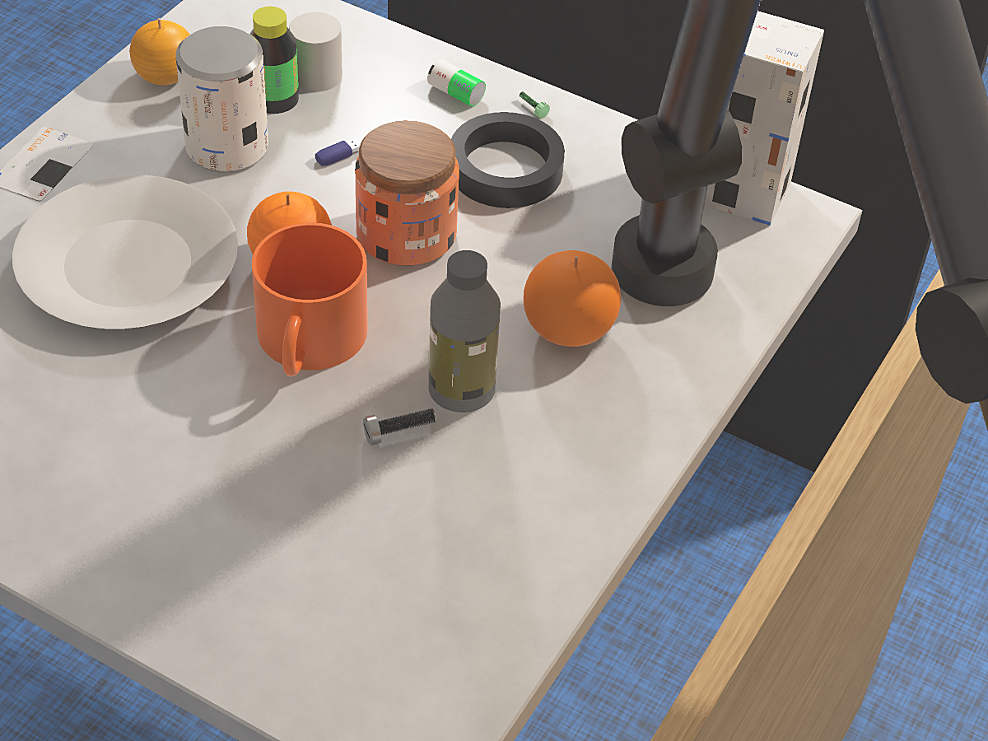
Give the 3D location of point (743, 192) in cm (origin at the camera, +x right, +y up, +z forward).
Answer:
(21.7, 15.6, 156.9)

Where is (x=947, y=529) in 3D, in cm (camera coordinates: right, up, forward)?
(57.2, -20.1, 226.8)

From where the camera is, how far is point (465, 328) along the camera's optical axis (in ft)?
4.431

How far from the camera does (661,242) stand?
1.478 metres

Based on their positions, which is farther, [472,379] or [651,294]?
[651,294]

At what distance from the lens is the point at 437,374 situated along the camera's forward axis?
1.401 metres

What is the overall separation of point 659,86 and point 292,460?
84.1 cm

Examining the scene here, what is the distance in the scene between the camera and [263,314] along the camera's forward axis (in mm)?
1423

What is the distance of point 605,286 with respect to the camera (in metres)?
1.432

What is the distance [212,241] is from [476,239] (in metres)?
0.226

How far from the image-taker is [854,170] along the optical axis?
197.3 cm

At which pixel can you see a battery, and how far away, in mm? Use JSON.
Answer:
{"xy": [456, 82], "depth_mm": 1664}

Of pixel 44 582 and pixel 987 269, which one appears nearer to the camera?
pixel 987 269

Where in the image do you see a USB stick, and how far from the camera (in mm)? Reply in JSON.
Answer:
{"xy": [337, 151], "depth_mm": 1609}

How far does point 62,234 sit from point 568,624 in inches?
22.27

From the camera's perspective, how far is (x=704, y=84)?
1.340m

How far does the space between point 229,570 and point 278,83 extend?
52.0cm

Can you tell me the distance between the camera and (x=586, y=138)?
5.422 ft

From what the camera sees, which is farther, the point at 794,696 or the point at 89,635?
the point at 794,696
